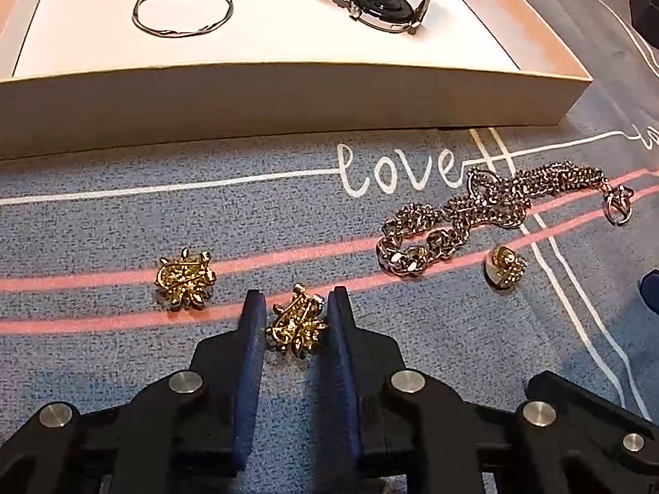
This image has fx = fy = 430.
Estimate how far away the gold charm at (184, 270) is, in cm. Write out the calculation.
Physical size ≈ 1.7 cm
Edges: (183, 248), (187, 306)
Size in pixels = √((187 − 183)² + (306 − 248)²) = 58 px
Distance = focal length × physical size / size in pixels = 430 × 1.7 / 58 = 12.6 cm
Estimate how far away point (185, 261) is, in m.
0.127
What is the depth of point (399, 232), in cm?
15.0
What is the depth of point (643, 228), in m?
0.181
